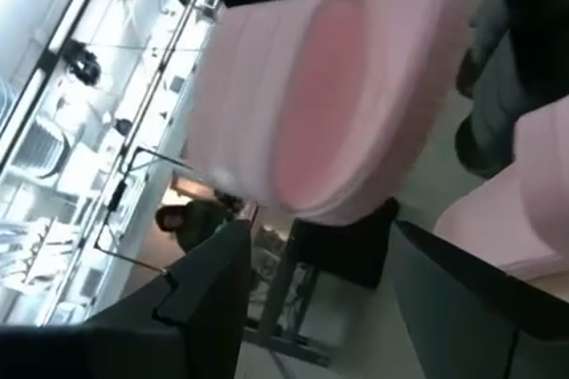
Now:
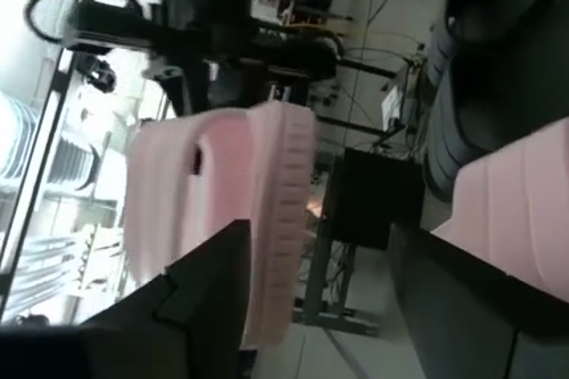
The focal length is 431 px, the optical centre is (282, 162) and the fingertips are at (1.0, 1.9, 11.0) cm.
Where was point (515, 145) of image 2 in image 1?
out of view
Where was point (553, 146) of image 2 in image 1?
out of view
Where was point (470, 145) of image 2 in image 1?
[529, 99]
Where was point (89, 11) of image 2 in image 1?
out of view
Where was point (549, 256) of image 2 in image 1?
out of view
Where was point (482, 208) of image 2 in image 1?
[550, 148]
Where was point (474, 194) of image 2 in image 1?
[540, 135]
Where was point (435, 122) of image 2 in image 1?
[486, 87]
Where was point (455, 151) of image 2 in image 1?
[512, 105]
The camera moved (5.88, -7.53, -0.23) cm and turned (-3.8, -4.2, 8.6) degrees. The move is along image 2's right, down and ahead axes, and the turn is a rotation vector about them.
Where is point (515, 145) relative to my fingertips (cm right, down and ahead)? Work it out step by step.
Match in image 1: out of view, so can't triangulate
Depth by eye ~ 23.7 cm
Right of the camera = (x - centre x) * depth / focal length = (515 - 282) * 23.7 / 431 = 12.8 cm
Down from the camera = (y - centre y) * depth / focal length = (145 - 162) * 23.7 / 431 = -0.9 cm
From the fingertips = (right, down, depth) - fingertips = (12.8, -0.9, 23.7) - (1.0, 1.9, 11.0) = (11.8, -2.8, 12.7) cm
Would the fingertips close on that exact spot? no
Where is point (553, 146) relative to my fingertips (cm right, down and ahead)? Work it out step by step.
Match in image 1: out of view, so can't triangulate
Depth by eye ~ 20.9 cm
Right of the camera ~ 13.3 cm
Down from the camera ~ -0.8 cm
From the fingertips = (right, down, depth) - fingertips = (13.3, -0.8, 20.9) - (1.0, 1.9, 11.0) = (12.3, -2.7, 9.9) cm
Would the fingertips close on that exact spot? no
